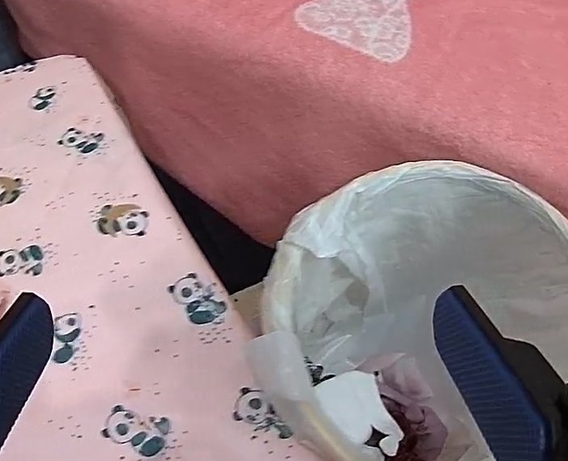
Q1. distance between the pink blanket at x=395, y=126 and the spot at pixel x=520, y=292 in cm?
A1. 17.8

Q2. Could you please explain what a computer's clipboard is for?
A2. It temporarily holds whatever you copy or cut so that you can paste it somewhere else.

Q3. the depth at the pink blanket at x=395, y=126 in cm?
A3. 37.8

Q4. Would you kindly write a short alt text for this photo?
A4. A gripper reaches over a lined bin holding some crumpled waste, beside pink fabrics, one of them printed with cartoon animals.

Q5. What's the depth of the panda-print cloth at x=104, y=215 in this frame in cm?
A5. 32.7

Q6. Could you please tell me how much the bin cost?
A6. I'm sorry, but the photo doesn't show what the bin cost, so I can't tell.

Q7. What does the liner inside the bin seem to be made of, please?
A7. Thin, pale plastic

